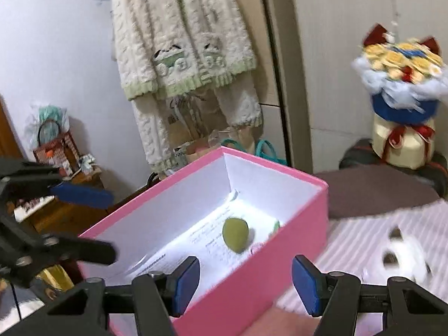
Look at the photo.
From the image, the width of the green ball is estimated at 3.8 centimeters.
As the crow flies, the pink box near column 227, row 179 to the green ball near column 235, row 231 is 12.0 centimeters.
